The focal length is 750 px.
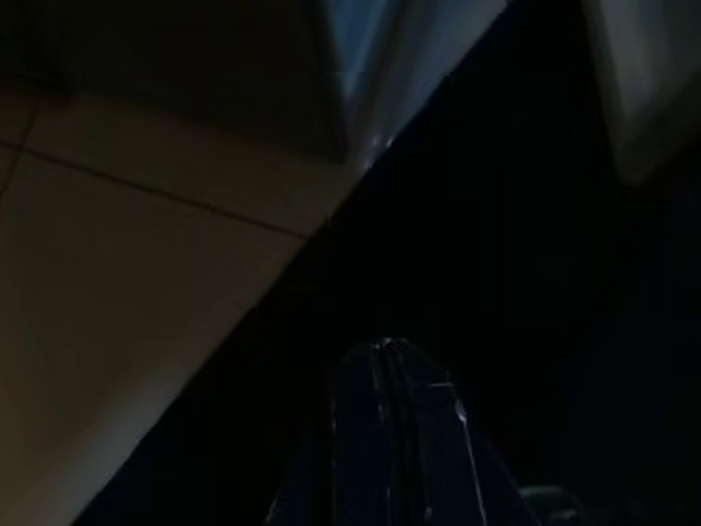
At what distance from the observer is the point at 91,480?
0.684 meters

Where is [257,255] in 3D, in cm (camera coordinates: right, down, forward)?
(-8.8, -0.6, 70.4)

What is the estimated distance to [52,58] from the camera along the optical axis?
0.670 meters

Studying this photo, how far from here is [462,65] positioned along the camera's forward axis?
0.714m

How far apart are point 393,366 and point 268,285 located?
2.016ft

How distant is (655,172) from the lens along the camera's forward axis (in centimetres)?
61.1

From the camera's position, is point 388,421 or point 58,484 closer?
point 388,421

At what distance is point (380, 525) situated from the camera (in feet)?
0.227

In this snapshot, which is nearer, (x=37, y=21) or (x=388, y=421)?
(x=388, y=421)

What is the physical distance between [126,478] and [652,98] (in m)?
0.553

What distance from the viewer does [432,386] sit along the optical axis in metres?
0.088

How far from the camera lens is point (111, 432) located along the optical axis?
69.1 centimetres

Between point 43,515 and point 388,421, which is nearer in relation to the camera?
point 388,421

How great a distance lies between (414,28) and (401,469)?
693 millimetres

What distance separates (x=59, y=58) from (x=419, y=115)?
1.087ft

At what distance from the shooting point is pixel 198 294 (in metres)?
0.705

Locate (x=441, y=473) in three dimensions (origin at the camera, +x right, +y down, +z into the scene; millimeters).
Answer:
(9, 21, 74)

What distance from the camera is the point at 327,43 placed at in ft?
1.579

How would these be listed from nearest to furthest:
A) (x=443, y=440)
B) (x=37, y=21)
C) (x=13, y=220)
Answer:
(x=443, y=440)
(x=37, y=21)
(x=13, y=220)

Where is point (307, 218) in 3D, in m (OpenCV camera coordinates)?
(-0.041, -0.041, 0.704)

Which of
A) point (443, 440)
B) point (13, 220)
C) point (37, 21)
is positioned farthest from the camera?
point (13, 220)

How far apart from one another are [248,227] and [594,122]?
0.338m

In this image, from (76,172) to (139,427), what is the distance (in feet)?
0.857
